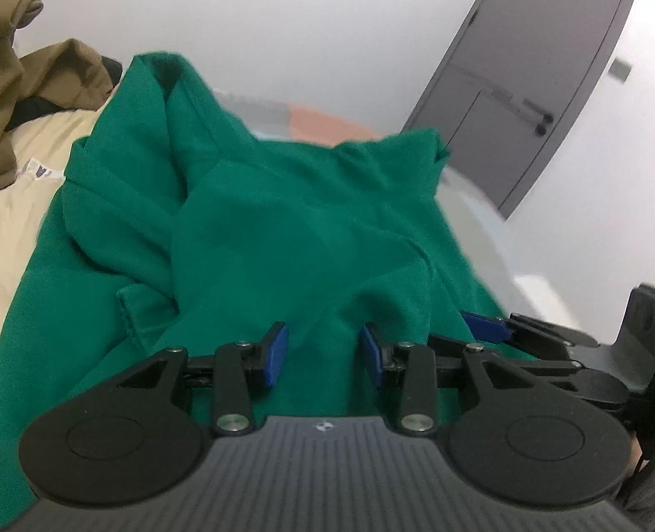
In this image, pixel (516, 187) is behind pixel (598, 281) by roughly 0.31 metres.
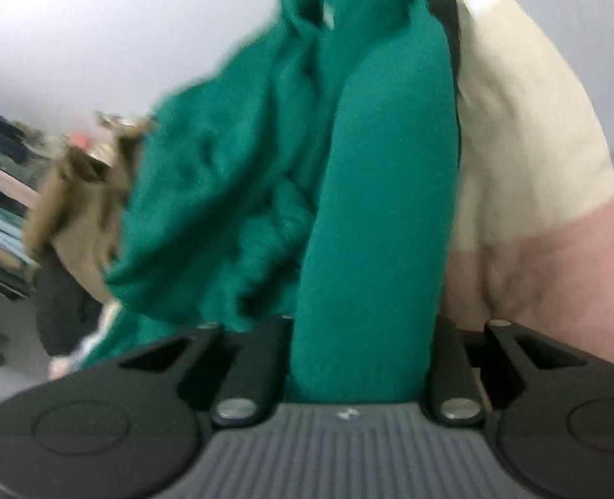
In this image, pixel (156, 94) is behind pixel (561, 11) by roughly 1.58 metres.
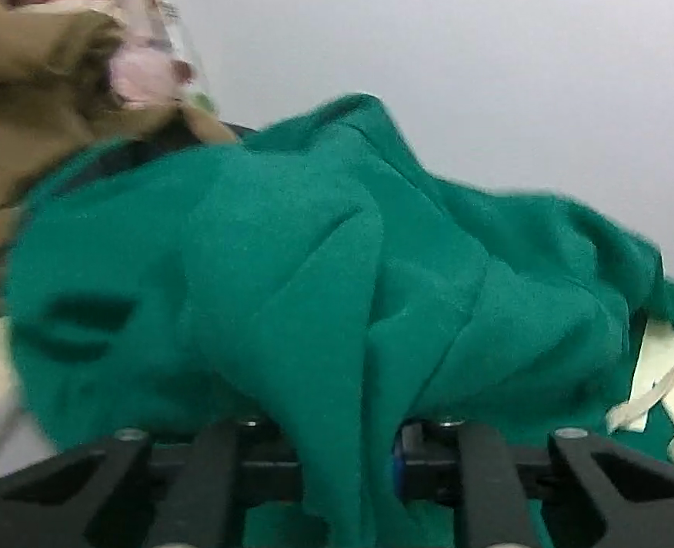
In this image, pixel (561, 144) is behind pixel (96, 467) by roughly 1.35 metres.
